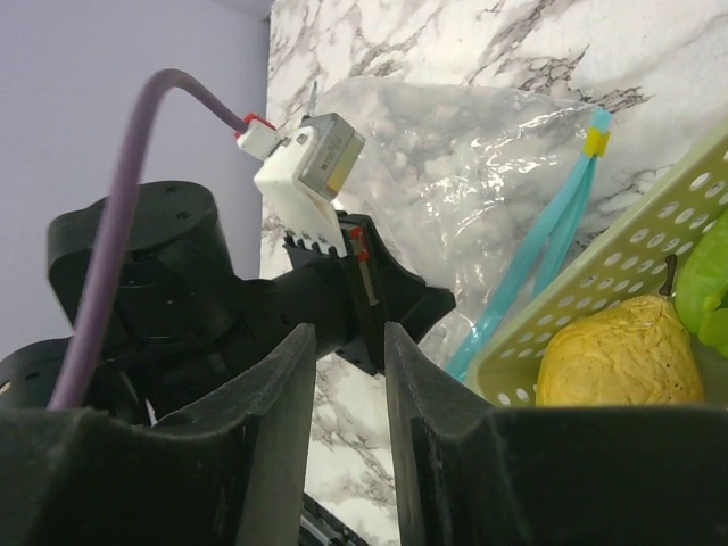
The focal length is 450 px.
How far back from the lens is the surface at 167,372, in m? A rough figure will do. About 0.21m from the camera.
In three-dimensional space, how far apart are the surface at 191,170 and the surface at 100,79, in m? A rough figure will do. The distance is about 0.17m.
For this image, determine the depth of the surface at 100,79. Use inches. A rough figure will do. Its depth is about 24in.
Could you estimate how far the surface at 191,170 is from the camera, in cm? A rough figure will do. I'd estimate 69cm.
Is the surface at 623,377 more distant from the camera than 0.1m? Yes
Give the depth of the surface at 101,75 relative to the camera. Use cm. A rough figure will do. I'd say 62cm.
